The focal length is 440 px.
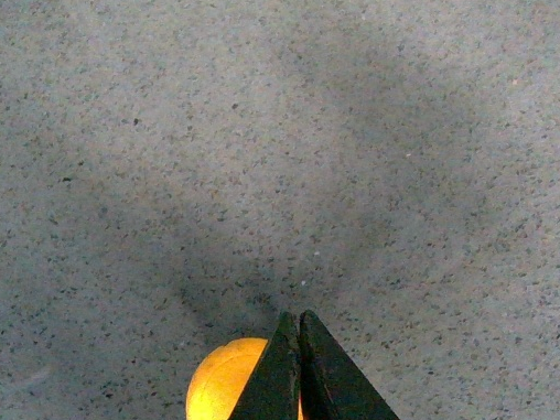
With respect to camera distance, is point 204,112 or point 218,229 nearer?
point 218,229

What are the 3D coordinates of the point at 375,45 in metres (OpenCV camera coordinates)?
(0.057, -0.099, 0.269)

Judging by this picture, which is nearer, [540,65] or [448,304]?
[448,304]

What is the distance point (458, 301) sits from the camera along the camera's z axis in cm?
20.8

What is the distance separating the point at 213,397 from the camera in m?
0.131

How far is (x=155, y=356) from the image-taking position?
0.648 ft

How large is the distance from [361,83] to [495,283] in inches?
5.15

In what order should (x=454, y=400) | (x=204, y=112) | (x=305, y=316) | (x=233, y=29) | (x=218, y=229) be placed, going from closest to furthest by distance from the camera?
(x=305, y=316) < (x=454, y=400) < (x=218, y=229) < (x=204, y=112) < (x=233, y=29)

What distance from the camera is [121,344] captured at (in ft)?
0.654

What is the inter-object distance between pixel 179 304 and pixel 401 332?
0.105m

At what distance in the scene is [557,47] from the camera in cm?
27.0

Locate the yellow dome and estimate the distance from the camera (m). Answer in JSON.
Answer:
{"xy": [224, 397], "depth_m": 0.130}

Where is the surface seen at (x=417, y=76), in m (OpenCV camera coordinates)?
(0.079, -0.077, 0.260)

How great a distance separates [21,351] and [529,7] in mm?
348

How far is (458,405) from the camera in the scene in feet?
0.624

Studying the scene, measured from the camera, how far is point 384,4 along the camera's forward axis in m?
0.282

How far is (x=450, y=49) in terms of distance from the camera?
0.882 ft

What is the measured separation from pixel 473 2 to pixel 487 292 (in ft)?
0.612
